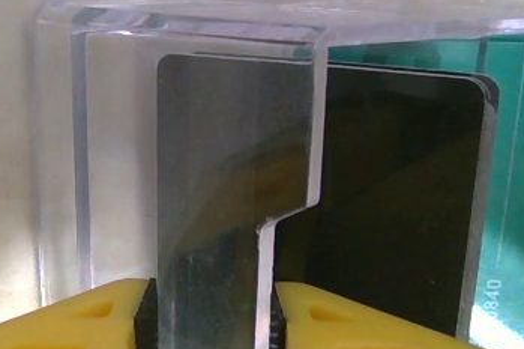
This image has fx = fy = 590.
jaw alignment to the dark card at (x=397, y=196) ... 2.9 centimeters to the right, 1.7 centimeters up.
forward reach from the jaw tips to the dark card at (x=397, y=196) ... 0.7 centimeters.
